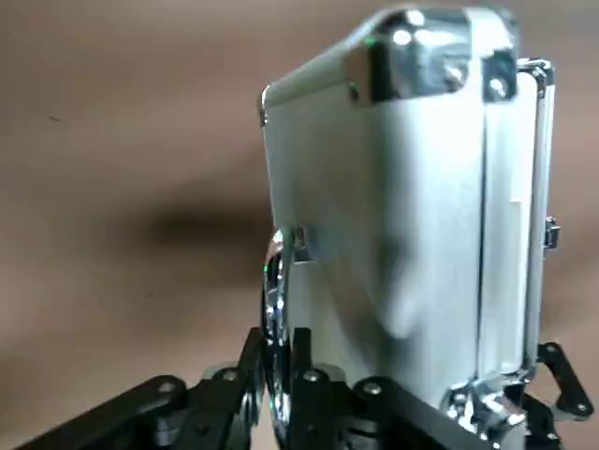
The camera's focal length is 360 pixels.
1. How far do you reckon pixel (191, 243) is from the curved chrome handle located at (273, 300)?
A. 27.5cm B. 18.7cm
A.
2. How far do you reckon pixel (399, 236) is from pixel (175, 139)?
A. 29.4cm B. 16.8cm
A.
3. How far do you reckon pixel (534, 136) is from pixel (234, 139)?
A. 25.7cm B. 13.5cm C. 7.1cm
A.
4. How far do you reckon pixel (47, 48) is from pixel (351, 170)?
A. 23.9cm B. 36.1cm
B.
